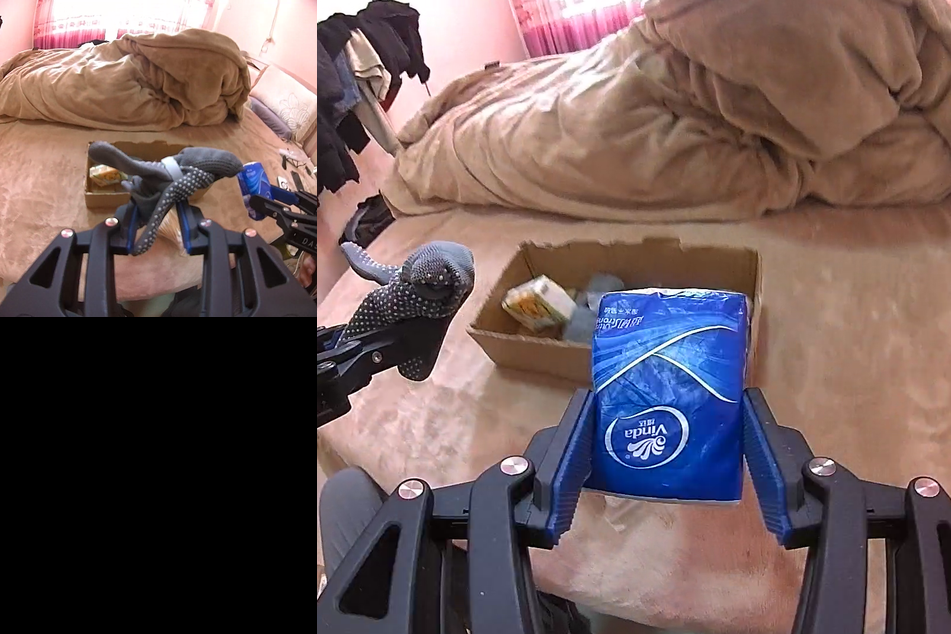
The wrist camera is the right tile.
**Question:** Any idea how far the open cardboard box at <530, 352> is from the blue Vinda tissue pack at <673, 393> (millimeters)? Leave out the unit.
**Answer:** 221

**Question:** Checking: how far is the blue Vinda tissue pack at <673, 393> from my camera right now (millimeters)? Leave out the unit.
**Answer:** 111

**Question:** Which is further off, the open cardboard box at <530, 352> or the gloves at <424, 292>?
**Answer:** open cardboard box

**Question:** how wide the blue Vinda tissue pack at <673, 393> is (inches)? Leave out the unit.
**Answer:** 1.9

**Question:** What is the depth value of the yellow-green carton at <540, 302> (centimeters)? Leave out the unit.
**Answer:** 32.0

